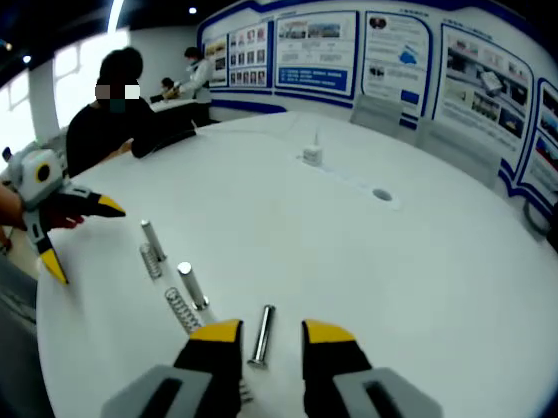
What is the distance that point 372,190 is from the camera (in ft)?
1.253

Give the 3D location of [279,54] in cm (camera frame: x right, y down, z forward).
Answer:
(2.0, -204.8, 224.0)

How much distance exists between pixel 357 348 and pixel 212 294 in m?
0.158

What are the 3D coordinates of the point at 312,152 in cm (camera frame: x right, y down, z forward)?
(7.0, -11.9, 42.7)

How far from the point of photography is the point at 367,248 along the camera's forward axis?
25.4 cm

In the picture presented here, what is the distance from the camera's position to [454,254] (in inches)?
9.57

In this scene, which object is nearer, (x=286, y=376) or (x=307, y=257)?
(x=286, y=376)

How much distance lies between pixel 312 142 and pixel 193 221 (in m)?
0.440

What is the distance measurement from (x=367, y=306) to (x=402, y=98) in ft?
6.597

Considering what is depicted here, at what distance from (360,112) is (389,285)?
6.063 ft

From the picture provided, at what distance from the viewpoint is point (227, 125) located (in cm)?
76.4

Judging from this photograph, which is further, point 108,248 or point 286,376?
point 108,248

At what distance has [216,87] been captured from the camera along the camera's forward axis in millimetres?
3530

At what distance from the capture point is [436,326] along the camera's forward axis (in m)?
0.155

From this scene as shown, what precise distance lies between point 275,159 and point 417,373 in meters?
0.463

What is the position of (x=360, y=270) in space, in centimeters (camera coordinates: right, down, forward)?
(9.5, 7.0, 22.4)

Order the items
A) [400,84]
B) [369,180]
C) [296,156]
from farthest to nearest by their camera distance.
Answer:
[400,84] → [296,156] → [369,180]

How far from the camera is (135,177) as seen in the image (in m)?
0.405

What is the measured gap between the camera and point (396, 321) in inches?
6.59

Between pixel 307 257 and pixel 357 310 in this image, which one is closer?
pixel 357 310

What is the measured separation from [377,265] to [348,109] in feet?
7.135

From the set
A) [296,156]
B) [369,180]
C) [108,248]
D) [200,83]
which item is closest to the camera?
[108,248]

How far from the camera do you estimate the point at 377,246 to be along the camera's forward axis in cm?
25.6
